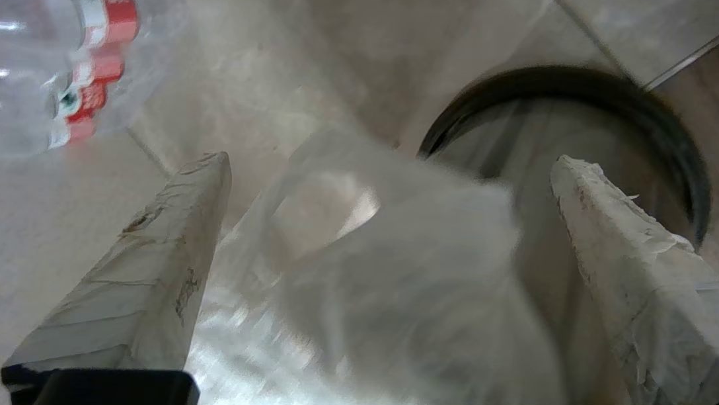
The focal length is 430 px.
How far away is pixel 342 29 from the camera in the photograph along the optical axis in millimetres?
405

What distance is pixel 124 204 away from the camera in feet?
1.888

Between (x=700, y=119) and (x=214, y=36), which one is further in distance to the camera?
(x=214, y=36)

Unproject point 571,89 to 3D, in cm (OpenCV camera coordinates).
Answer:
(15.7, -8.4, 31.4)

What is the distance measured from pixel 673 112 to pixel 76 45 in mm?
519

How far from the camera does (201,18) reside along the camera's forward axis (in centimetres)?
48.6

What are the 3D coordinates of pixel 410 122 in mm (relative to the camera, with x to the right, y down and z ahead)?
(49, -77, 411)

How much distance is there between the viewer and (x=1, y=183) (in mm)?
498

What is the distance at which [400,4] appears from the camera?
36.8 cm

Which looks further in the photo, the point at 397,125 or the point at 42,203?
the point at 42,203

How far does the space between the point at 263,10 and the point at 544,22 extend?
0.277 meters

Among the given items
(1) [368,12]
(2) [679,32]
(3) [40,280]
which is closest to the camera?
(2) [679,32]

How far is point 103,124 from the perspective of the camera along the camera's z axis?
0.591 meters

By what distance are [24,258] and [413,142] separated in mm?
449

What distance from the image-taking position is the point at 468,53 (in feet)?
1.173

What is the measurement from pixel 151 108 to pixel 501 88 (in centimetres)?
48.0

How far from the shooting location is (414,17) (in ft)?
1.203

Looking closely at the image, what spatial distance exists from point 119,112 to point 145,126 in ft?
0.132

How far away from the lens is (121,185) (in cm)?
58.6

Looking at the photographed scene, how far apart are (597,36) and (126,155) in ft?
1.954

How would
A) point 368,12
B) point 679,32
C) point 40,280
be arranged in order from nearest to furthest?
point 679,32, point 368,12, point 40,280

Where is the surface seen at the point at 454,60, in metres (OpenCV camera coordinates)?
(0.082, -0.122, 0.365)

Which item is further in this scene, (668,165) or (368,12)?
(368,12)
